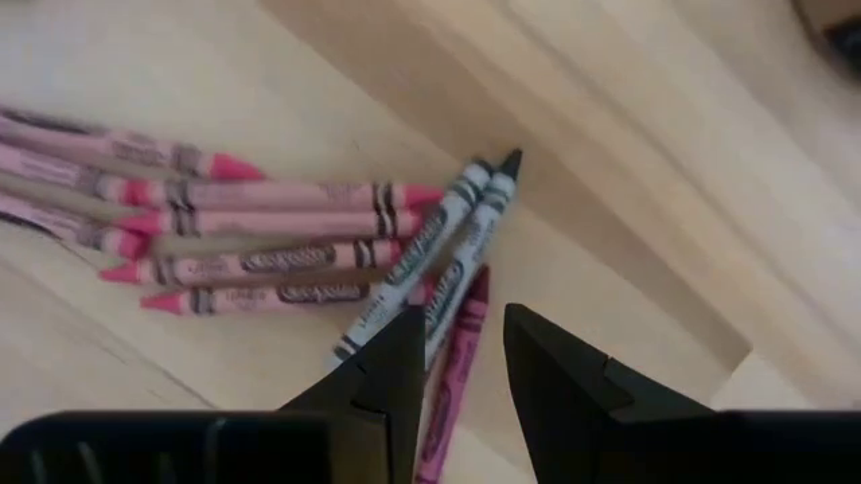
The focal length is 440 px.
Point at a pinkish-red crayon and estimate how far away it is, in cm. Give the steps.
Pixel: (359, 254)
Opposite edges: (101, 277), (400, 253)
Size in pixels = sqrt((400 - 101)^2 + (277 - 253)^2) = 300 px
Physical size: about 9.4 cm
Depth = focal length * physical size / size in pixels = 440 * 9.4 / 300 = 13.8 cm
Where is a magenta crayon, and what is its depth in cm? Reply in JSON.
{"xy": [76, 140], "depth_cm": 12.7}
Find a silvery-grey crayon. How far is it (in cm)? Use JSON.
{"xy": [462, 196], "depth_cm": 13.5}
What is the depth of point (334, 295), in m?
0.141
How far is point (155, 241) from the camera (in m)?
0.134
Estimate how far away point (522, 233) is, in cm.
14.8
